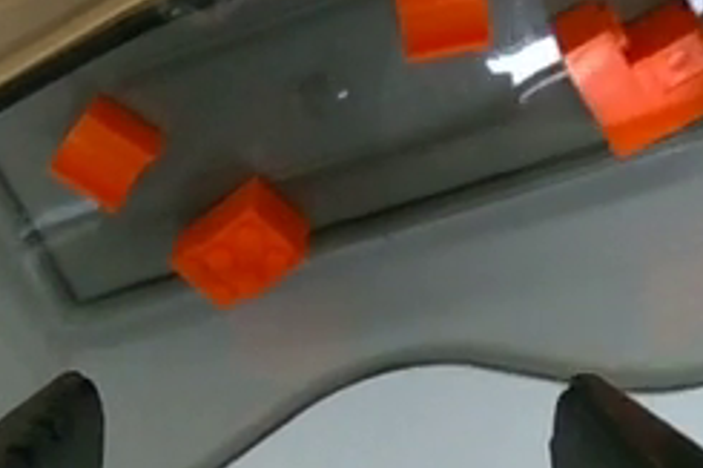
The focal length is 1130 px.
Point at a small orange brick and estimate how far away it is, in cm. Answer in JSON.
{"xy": [446, 18], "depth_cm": 20.3}
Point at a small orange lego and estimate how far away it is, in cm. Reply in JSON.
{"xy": [248, 245], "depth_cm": 22.3}
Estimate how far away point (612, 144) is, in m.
0.20
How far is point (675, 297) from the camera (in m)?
0.19
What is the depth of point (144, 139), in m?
0.22
